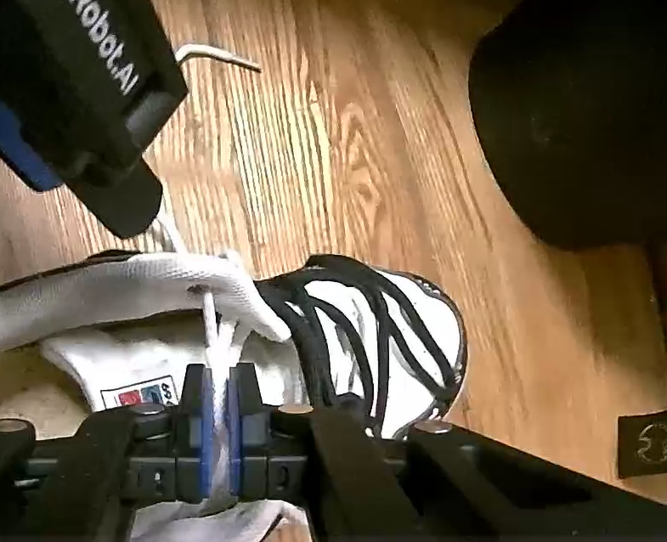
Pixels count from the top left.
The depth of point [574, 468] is 44.5 cm.
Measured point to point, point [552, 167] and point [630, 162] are 5.9 cm apart.
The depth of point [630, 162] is 36.6 cm.
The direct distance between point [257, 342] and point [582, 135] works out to 28.0 cm.
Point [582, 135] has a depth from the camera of 38.1 cm.
